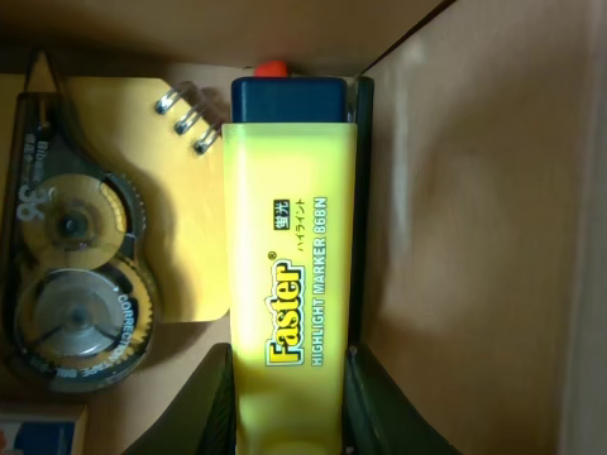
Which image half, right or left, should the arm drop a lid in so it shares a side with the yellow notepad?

left

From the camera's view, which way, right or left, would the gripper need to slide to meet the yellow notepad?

left

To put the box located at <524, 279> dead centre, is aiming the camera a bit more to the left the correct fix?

no

